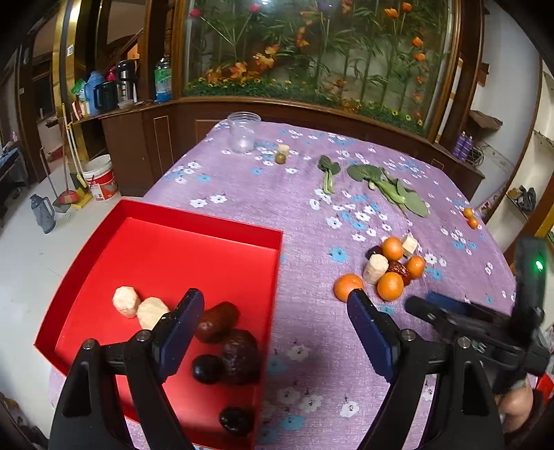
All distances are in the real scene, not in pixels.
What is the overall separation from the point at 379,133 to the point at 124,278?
4.881ft

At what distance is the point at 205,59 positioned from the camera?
98.1 cm

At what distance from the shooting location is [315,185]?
0.41 meters

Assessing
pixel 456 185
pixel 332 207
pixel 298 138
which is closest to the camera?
pixel 332 207

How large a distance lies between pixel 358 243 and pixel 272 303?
17.1cm

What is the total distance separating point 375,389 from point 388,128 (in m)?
1.44

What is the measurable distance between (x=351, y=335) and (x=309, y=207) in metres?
0.21

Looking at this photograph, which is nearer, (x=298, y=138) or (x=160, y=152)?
(x=298, y=138)

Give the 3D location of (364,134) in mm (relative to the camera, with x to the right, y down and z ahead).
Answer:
(578, -646, 1202)

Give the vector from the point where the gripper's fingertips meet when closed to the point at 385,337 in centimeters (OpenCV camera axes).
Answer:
(4.4, 0.7, -6.1)

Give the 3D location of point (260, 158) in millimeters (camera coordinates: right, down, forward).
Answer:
(-35, -169, 460)

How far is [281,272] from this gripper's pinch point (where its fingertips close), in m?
0.12

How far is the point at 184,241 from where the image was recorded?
0.838ft

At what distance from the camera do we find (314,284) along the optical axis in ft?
0.80

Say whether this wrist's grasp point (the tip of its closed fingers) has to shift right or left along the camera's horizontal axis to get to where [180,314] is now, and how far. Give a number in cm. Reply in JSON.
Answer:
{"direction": "left", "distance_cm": 4.3}

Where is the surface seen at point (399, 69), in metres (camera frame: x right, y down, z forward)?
(0.820, -1.092, 0.919)

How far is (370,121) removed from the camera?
113.2 centimetres

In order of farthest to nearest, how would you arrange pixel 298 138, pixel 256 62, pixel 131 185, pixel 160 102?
pixel 131 185 → pixel 160 102 → pixel 256 62 → pixel 298 138

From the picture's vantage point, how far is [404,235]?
1.061ft

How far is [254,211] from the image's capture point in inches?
12.71

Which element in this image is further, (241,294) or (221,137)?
(221,137)

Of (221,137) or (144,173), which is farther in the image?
(144,173)

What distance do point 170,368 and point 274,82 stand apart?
1445mm

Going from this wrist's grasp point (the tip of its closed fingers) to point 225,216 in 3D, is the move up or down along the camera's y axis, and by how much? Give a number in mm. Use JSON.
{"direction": "up", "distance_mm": 60}

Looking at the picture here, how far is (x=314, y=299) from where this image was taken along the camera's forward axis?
0.23 metres

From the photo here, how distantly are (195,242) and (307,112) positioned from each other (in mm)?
1198

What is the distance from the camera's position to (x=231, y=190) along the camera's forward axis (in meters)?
0.36
